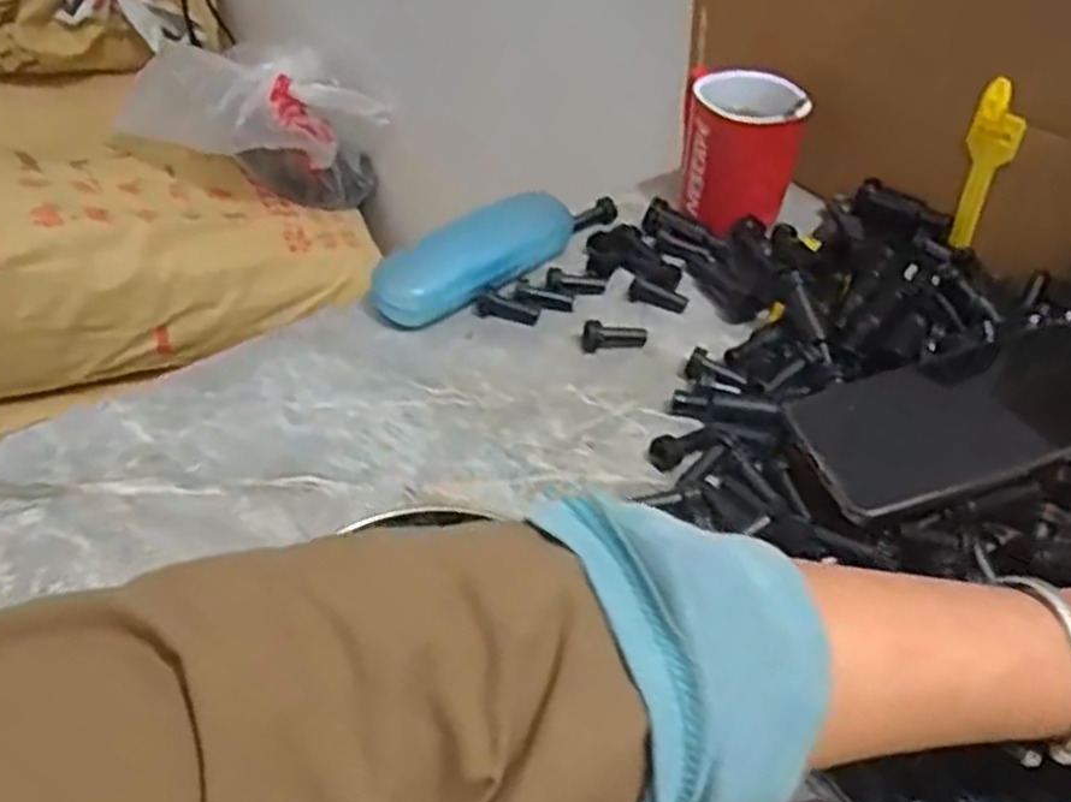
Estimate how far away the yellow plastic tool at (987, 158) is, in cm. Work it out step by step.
Opposite edges: (1012, 83), (954, 247)
Actual size parallel to the image plane ≈ 11.0 cm
Size in pixels = √((1012 − 954)² + (247 − 83)²) = 174 px
Focal length ≈ 880 px
Distance from the camera = focal length × actual size ÷ size in pixels = 880 × 11.0 ÷ 174 = 55.6 cm
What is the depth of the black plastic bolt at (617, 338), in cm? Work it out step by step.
Opposite edges: (580, 336), (647, 336)
Actual size parallel to the image plane ≈ 4.0 cm
Size in pixels = 647 − 580 = 67 px
Distance from the camera = focal length × actual size ÷ size in pixels = 880 × 4.0 ÷ 67 = 52.5 cm
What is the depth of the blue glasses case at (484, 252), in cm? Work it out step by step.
Opposite edges: (374, 311), (566, 207)
Actual size parallel to the image plane ≈ 13.9 cm
Size in pixels = √((566 − 374)² + (311 − 207)²) = 218 px
Distance from the camera = focal length × actual size ÷ size in pixels = 880 × 13.9 ÷ 218 = 56.1 cm
